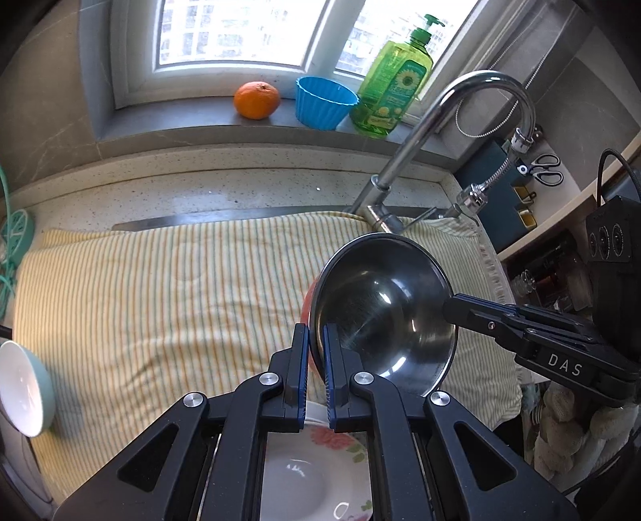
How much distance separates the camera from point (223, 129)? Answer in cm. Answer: Around 32.6cm.
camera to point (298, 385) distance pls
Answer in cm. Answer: I'd say 7.6cm.
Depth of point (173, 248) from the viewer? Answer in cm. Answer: Close to 27.0cm.
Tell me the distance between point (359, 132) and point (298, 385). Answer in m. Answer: Looks like 0.463m.
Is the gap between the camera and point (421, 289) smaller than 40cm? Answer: yes
